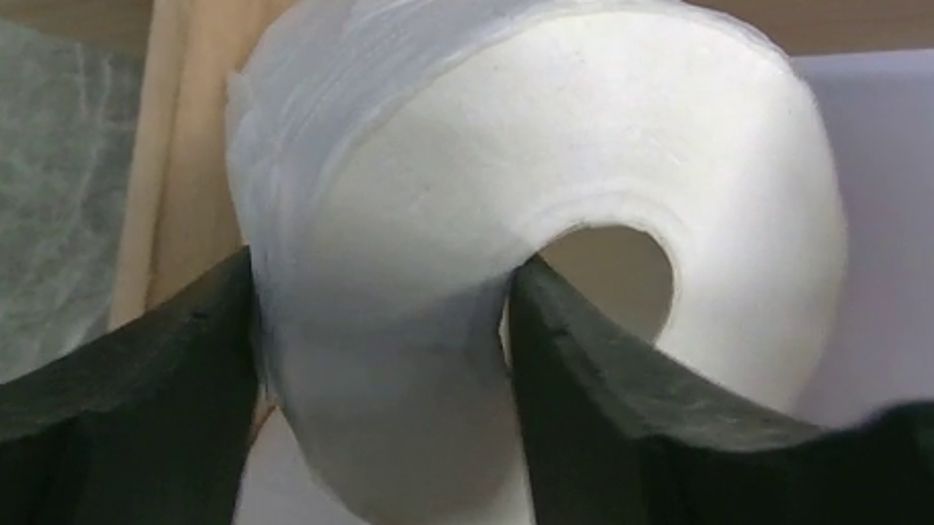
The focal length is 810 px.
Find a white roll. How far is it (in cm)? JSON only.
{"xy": [464, 105], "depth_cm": 12.4}
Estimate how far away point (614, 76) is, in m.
0.128
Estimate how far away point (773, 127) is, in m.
0.140
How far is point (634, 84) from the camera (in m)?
0.130
